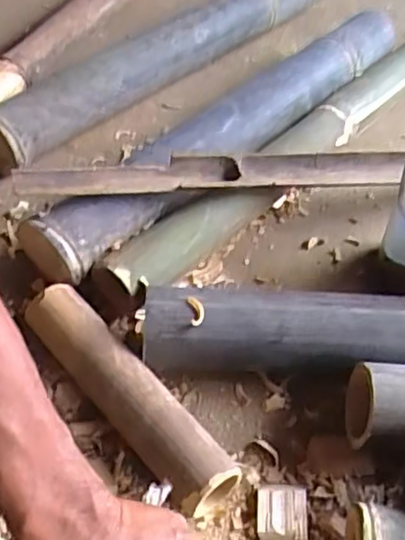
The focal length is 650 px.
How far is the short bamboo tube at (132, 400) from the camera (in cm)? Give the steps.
Edge pixels: (37, 293), (219, 500)
Actual size ≈ 23.8 cm
Apparent size = sqrt((219 - 37)^2 + (500 - 293)^2) = 276 px
Depth = focal length * actual size / apparent size = 650 * 23.8 / 276 = 56.1 cm
